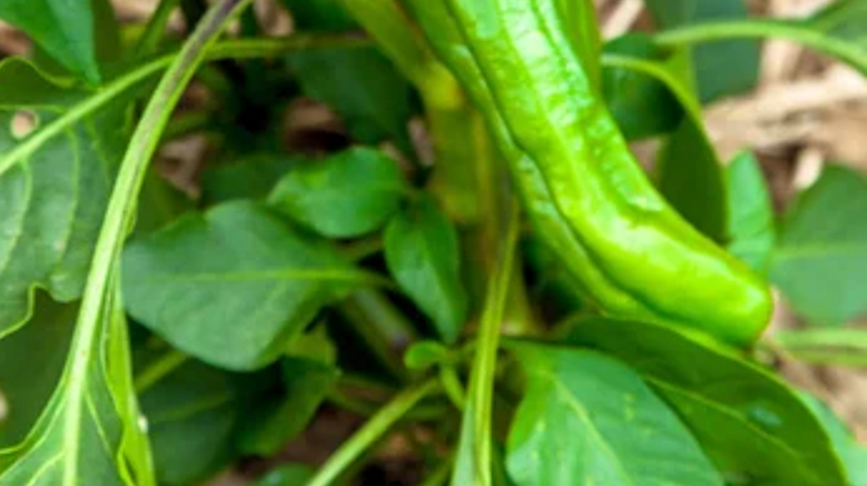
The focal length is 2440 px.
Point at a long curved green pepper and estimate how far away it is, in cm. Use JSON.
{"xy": [550, 63], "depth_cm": 43.1}
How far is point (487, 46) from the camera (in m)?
0.427
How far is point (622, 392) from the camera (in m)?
0.443
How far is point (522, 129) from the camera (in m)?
0.435
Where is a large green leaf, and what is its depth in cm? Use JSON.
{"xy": [722, 402], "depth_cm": 44.4}
